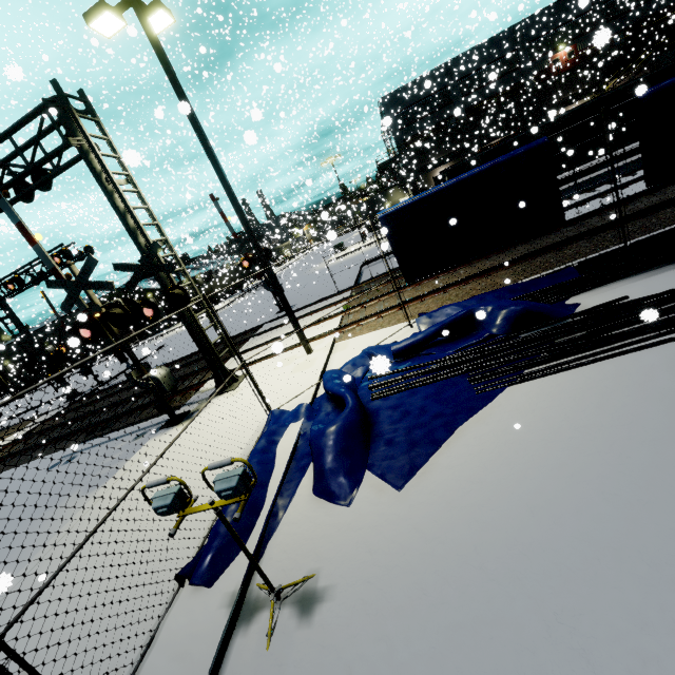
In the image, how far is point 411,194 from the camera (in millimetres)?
49875

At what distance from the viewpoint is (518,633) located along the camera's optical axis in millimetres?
2617

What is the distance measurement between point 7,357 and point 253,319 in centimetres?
5600

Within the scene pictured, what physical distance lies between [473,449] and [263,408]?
5276mm

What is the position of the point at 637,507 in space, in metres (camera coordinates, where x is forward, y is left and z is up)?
(3.07, -2.73, -1.55)

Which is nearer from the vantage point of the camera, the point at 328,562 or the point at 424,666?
the point at 424,666

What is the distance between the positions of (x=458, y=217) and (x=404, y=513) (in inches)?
267

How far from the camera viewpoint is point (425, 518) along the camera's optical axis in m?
3.86

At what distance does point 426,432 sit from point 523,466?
1.44 meters

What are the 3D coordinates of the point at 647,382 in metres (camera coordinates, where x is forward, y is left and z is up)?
(4.29, -3.93, -0.57)

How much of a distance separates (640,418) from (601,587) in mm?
2126

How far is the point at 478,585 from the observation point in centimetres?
302

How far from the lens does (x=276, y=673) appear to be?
306 centimetres

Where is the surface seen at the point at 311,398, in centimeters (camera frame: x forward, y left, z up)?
(806, 62, -145)

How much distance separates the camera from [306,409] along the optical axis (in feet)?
23.7

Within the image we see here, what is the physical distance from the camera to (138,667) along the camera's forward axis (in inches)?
139

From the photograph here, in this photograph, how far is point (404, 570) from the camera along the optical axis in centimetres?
342

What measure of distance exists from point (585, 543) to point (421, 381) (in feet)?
11.9

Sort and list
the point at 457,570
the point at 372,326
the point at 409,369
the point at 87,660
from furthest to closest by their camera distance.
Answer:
the point at 372,326, the point at 409,369, the point at 87,660, the point at 457,570

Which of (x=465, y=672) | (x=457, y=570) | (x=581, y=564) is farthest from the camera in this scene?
(x=457, y=570)

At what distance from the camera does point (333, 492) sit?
4.75 m

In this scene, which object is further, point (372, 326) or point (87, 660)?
point (372, 326)

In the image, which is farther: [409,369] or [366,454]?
[409,369]
